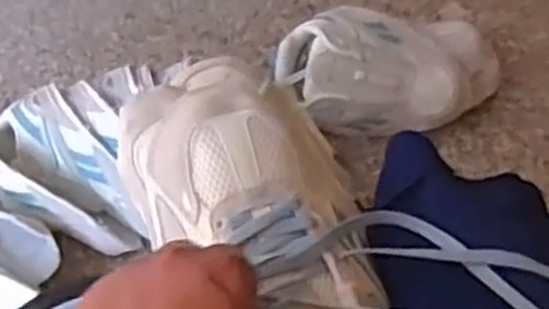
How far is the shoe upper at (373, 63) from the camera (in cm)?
101.4
